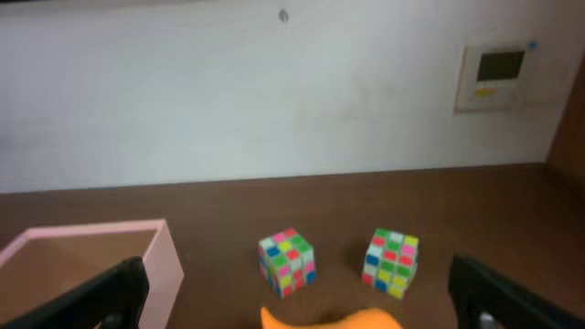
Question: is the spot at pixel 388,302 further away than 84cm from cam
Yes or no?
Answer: No

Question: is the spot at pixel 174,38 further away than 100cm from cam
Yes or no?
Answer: No

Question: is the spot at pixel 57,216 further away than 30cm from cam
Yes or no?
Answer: Yes

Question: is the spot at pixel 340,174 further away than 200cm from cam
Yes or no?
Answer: No

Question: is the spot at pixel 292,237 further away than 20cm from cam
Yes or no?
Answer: Yes

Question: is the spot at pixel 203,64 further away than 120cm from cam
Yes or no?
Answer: No

